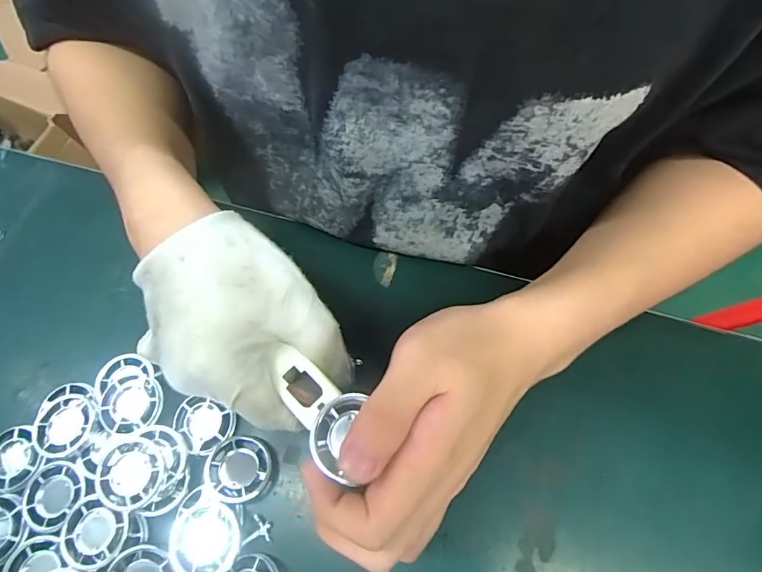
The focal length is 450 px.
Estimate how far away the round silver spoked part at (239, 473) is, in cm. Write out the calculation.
Opposite edges: (203, 470), (276, 470)
Real size: about 4.5 cm
Size in the image = 276 - 203 = 73 px
Distance = focal length * real size / size in the image = 450 * 4.5 / 73 = 27.7 cm
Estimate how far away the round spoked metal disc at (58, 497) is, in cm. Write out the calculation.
Opposite edges: (75, 464), (28, 526)
Real size: about 4.7 cm
Size in the image = sqrt((75 - 28)^2 + (526 - 464)^2) = 78 px
Distance = focal length * real size / size in the image = 450 * 4.7 / 78 = 27.1 cm
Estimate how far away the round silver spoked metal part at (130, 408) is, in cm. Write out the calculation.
Opposite edges: (99, 405), (162, 405)
Real size: about 4.0 cm
Size in the image = 162 - 99 = 63 px
Distance = focal length * real size / size in the image = 450 * 4.0 / 63 = 28.6 cm
